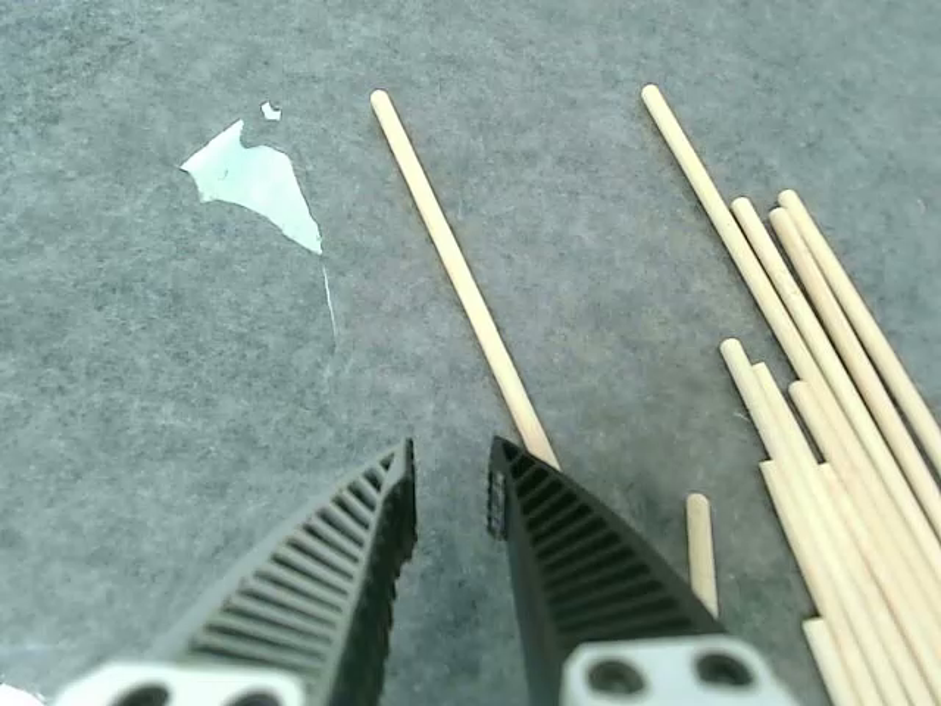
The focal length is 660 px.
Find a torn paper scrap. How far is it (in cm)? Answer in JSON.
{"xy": [259, 177], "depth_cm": 18.9}
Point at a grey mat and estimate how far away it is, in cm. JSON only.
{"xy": [133, 381], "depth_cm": 16.4}
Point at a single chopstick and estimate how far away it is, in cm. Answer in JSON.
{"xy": [458, 278], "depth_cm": 18.5}
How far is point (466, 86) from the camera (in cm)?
21.2
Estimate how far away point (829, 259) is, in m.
0.206
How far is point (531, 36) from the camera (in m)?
0.223
